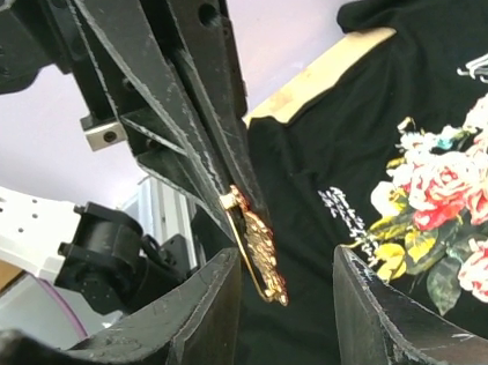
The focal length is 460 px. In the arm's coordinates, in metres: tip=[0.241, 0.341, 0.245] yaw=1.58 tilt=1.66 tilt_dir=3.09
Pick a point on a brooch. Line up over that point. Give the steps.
Brooch: at (257, 246)
Where the gripper would land: (284, 256)
Offset right in the image ≈ -0.008 m
Offset up in the image ≈ 0.006 m
Image right, in the arm's axes = (cos(yaw), sin(yaw)) = (cos(1.58), sin(1.58)) = (-0.009, 1.000)
Image up, in the arm's axes = (-sin(yaw), cos(yaw)) = (-1.000, -0.009)
Move = offset right × image right + offset up × image up = -0.008 × (-0.009, 1.000) + 0.006 × (-1.000, -0.009) = (-0.006, -0.008) m
Target = tip + move = (0.241, 0.341) + (-0.006, -0.008) = (0.235, 0.333) m
Distance to move = √((-0.006)² + (-0.008)²) = 0.010 m
Lined up to begin with (within 0.02 m)? 0.010 < 0.02, so yes
